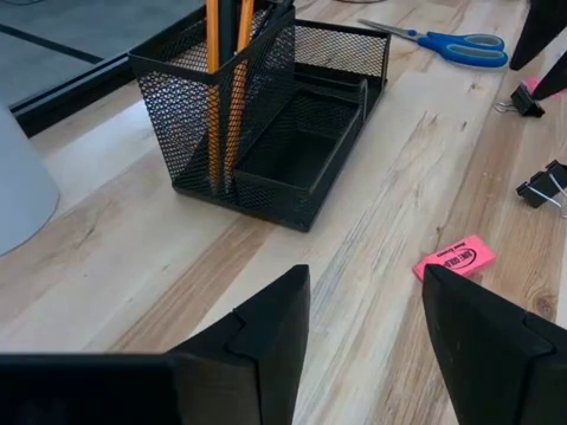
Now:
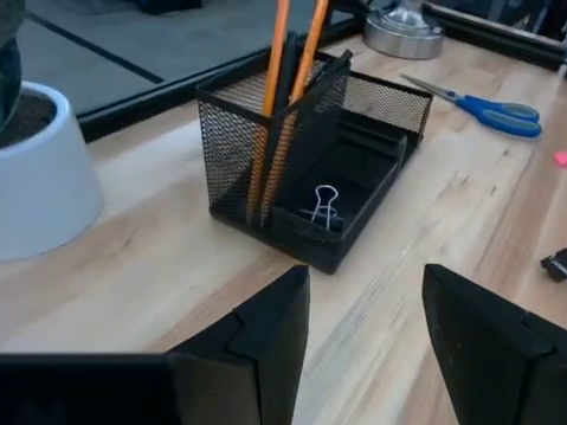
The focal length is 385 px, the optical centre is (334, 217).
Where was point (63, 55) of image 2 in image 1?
[5, 52]
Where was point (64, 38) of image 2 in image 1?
[3, 34]
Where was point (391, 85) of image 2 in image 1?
[345, 30]
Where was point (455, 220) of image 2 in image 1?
[427, 161]
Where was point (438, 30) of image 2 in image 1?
out of view
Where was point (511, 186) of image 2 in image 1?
[482, 118]
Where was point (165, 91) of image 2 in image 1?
[105, 71]
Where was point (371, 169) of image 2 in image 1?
[334, 120]
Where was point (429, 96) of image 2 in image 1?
[386, 36]
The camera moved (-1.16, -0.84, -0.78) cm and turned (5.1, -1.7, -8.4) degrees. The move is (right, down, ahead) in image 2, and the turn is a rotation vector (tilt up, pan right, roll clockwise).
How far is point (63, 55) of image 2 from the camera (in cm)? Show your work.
In image 1: (5, 52)
Lens distortion: small
Corrected for the turn = (5, 52) rotated by (-5.1, 1.7, 8.4) degrees = (59, 52)
Shift in x = 59 - 63 = -4 px, too small to triangulate
Estimated depth ≈ 237.4 cm
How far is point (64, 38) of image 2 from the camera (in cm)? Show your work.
In image 1: (3, 34)
Lens distortion: small
Corrected for the turn = (3, 34) rotated by (-5.1, 1.7, 8.4) degrees = (61, 36)
Shift in x = 61 - 64 = -3 px, too small to triangulate
Estimated depth ≈ 254.7 cm
